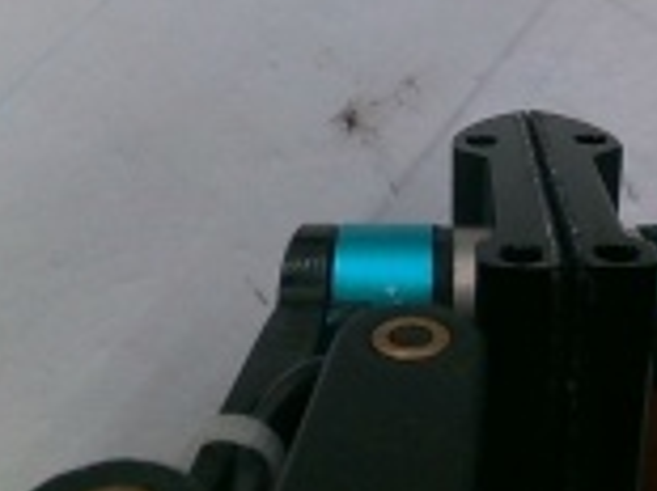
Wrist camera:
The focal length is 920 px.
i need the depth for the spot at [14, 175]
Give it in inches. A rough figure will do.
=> That's 5 inches.
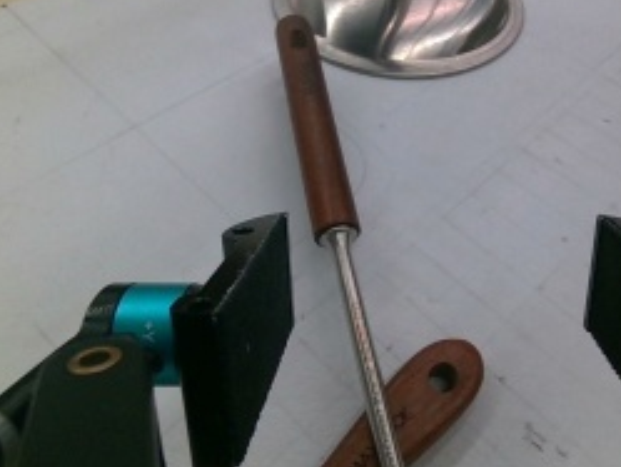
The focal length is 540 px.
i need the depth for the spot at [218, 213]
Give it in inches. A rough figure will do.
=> That's 9 inches.
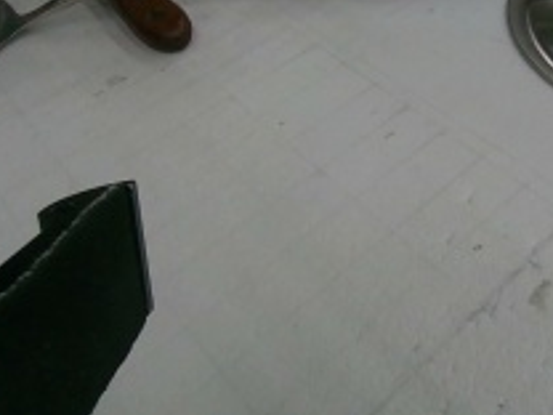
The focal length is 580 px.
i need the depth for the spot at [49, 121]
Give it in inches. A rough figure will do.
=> That's 10 inches.
